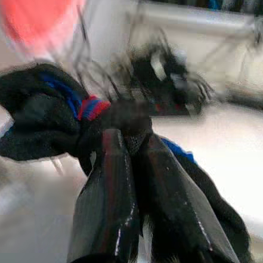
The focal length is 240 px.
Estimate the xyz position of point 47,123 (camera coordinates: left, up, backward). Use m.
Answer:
(0.045, 0.004, -0.126)

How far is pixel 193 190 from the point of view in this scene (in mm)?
65

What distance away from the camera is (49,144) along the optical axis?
0.124 metres

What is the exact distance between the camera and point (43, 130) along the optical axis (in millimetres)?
125

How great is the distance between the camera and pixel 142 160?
75mm

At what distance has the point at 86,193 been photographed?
0.210ft

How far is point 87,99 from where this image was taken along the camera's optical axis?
13.6 cm

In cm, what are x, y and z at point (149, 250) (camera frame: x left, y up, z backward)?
(-0.5, -3.1, -6.5)

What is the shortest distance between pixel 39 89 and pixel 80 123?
0.033 m

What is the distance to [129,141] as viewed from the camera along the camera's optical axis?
3.59 inches

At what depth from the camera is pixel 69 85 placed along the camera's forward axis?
139 mm

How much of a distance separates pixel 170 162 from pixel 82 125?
0.067m

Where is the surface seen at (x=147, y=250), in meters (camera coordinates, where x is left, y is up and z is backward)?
(-0.004, -0.032, -0.066)

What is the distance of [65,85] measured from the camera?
139 mm
